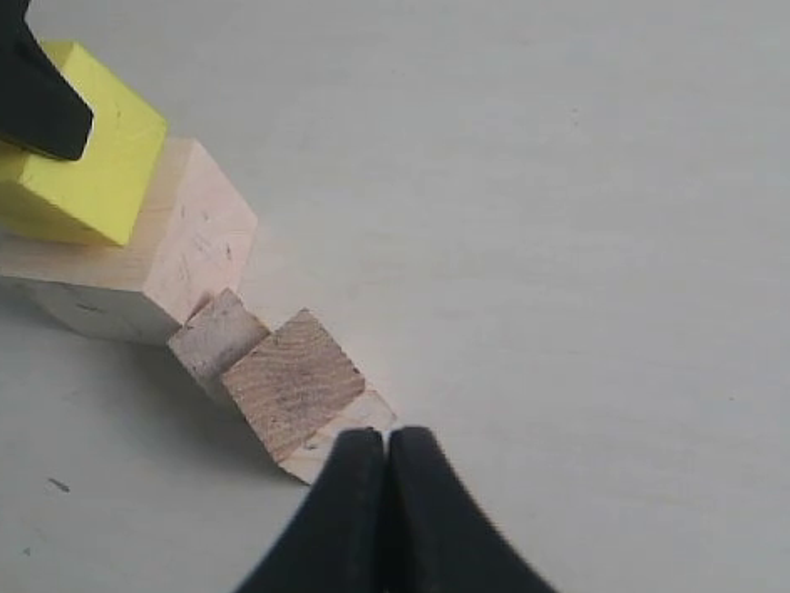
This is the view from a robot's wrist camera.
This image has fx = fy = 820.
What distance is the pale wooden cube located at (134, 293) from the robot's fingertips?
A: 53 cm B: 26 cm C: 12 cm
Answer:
B
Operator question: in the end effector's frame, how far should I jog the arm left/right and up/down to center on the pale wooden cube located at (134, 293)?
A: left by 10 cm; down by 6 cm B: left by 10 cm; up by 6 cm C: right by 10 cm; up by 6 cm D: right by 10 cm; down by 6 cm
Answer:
A
